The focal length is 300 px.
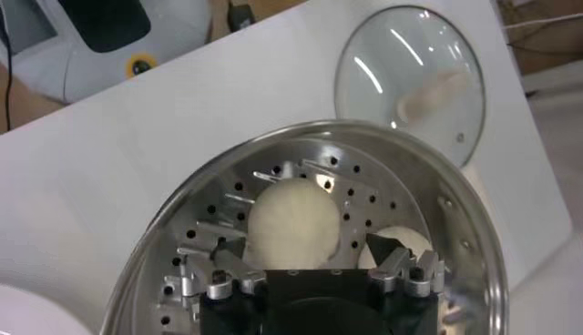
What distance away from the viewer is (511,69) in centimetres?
54.9

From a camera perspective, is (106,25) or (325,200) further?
(106,25)

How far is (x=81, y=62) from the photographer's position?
0.77 m

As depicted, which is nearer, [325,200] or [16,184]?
[325,200]

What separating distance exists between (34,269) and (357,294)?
1.191ft

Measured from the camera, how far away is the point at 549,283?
0.53 meters

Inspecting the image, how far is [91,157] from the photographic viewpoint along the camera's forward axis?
34.1 cm

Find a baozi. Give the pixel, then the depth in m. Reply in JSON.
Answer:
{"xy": [293, 223], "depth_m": 0.221}

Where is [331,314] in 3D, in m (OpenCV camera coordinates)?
(0.016, 0.060, 0.128)

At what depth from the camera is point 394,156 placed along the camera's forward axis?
0.26 metres

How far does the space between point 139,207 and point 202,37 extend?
2.229ft

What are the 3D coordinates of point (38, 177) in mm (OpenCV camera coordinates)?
(-280, 5, 325)

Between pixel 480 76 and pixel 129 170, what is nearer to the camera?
pixel 129 170

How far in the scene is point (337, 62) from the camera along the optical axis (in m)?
0.44

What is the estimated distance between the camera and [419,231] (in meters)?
0.30

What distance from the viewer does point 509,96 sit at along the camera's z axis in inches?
21.51

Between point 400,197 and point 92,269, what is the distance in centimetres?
35.0

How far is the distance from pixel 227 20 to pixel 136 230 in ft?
3.17
